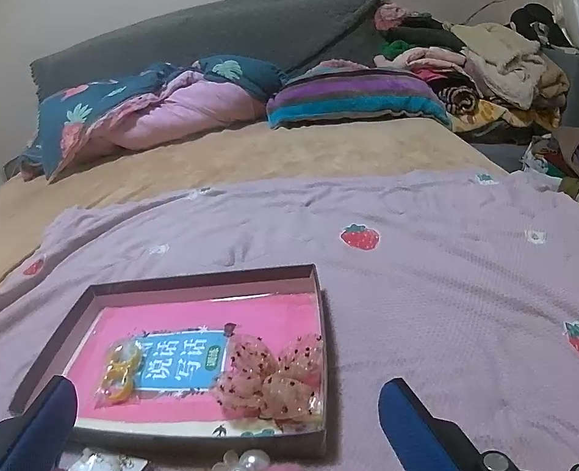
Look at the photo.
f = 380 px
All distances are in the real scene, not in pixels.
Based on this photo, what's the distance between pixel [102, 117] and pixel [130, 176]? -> Roughly 0.355 metres in a straight line.
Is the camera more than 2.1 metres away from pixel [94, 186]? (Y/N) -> N
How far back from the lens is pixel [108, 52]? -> About 1.886 metres from the camera.
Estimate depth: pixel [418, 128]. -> About 1.079 metres.
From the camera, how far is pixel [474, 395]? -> It's 0.285 metres away.
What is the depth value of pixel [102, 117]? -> Approximately 1.199 metres.
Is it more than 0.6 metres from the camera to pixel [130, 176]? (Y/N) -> Y
